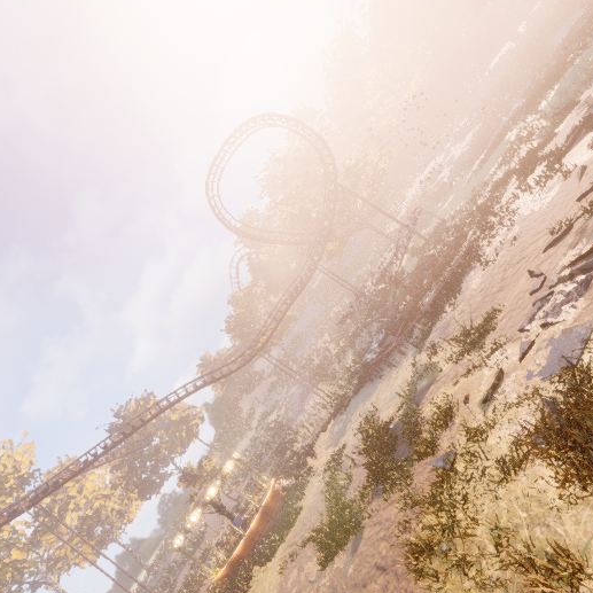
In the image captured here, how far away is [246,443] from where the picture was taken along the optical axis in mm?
59251

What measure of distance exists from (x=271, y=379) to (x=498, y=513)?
6630cm

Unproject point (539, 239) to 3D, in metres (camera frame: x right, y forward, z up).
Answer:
(9.38, 14.59, 2.16)

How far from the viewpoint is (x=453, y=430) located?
1053 cm

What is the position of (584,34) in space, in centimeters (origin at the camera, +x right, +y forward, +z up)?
(2099, 2866, 1897)

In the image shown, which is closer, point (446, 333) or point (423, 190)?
point (446, 333)

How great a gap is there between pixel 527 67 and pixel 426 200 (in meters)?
19.2

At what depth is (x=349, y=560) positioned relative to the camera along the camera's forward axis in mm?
11150

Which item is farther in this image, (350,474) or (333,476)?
(333,476)

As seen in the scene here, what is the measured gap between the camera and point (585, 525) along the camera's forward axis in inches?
192

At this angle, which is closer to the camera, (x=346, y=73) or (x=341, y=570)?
(x=341, y=570)

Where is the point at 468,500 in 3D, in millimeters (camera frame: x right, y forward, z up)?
(3531, 7362, -4208)

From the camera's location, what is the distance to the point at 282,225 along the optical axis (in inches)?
1993

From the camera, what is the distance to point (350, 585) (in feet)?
33.4

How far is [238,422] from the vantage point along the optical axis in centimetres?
6896

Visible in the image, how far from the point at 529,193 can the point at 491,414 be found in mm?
14098

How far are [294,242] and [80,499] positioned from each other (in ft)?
173

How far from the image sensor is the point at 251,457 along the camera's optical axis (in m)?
49.8

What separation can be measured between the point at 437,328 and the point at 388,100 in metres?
57.2

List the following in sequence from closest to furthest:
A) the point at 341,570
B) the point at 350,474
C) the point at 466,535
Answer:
the point at 466,535
the point at 341,570
the point at 350,474

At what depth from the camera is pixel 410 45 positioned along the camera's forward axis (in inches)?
2789

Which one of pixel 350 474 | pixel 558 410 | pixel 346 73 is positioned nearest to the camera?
pixel 558 410

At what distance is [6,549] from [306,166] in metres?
58.0
